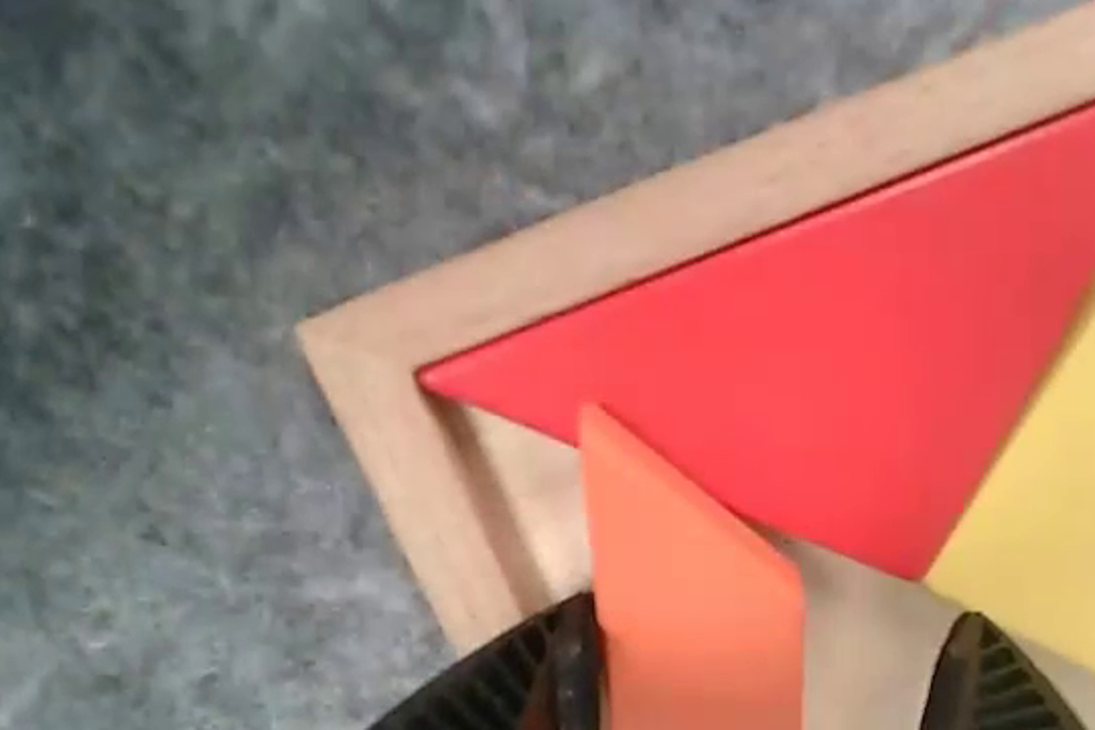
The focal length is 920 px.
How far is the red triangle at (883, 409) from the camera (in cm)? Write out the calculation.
Physical size: about 4.7 cm
Endpoints: (807, 218), (938, 548)
Size in pixels = sqrt((938 - 807)^2 + (548 - 218)^2) = 355 px
Distance from the camera = focal length * physical size / size in pixels = 920 * 4.7 / 355 = 12.2 cm
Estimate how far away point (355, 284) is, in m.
0.114
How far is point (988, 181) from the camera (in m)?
0.110
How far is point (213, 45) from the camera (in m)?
0.104
